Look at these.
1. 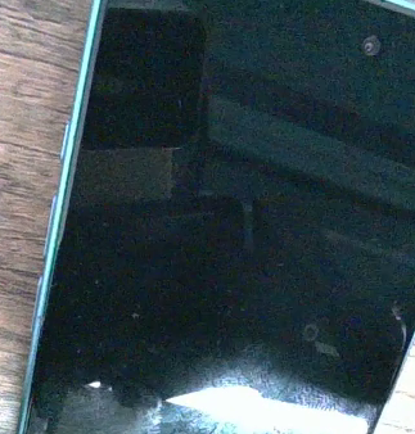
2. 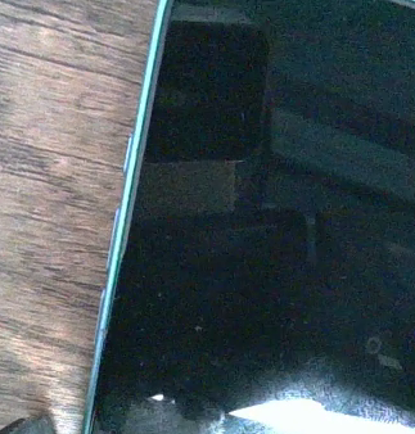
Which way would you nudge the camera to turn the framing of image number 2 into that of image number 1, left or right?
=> Right
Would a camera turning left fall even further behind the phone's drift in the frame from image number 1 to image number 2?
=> Yes
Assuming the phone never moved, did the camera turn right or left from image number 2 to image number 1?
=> Right
